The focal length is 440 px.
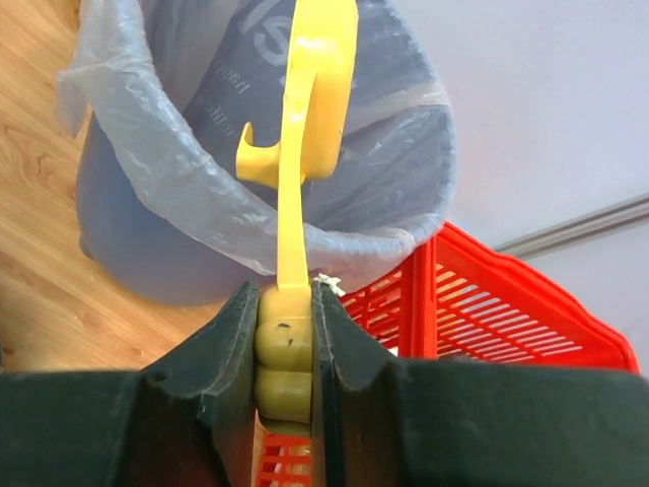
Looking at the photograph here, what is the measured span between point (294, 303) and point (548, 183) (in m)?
0.673

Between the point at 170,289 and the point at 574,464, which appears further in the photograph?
the point at 170,289

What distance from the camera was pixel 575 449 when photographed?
3.2cm

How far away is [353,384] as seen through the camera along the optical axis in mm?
63

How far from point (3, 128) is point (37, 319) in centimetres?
18.6

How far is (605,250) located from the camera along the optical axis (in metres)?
0.674

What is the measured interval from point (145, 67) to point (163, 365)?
14.8 centimetres

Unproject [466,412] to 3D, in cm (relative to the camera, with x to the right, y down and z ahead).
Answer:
(1.1, 1.3, 3.4)

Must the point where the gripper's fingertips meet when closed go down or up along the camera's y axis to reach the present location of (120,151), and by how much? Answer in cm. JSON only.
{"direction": "up", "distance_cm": 5.9}

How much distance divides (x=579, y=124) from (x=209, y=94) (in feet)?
1.635

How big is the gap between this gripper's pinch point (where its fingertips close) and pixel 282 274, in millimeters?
18

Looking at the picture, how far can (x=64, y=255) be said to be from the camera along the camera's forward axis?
38.2cm

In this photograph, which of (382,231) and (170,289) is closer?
(382,231)

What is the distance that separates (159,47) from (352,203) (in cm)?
18.0

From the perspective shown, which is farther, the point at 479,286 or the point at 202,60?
the point at 479,286

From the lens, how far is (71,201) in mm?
401

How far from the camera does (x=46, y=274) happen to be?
0.367 meters

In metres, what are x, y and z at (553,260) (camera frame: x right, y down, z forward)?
(0.364, 0.027, 0.735)

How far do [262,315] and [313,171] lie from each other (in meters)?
0.098

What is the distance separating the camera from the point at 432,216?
0.902ft

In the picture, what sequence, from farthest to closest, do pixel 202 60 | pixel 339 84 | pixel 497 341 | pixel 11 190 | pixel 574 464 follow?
pixel 497 341 → pixel 11 190 → pixel 202 60 → pixel 339 84 → pixel 574 464

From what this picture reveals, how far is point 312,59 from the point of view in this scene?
18.6 cm

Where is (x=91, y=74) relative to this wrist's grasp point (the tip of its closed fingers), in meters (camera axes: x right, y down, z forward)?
(-0.089, -0.092, 0.035)

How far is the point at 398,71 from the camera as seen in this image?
1.154 feet

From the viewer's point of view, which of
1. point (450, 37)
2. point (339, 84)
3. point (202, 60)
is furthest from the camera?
point (450, 37)

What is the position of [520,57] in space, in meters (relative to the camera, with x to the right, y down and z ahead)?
(0.244, -0.233, 0.567)

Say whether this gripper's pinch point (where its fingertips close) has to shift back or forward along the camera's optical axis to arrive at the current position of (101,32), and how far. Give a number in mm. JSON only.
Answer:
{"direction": "forward", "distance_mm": 33}
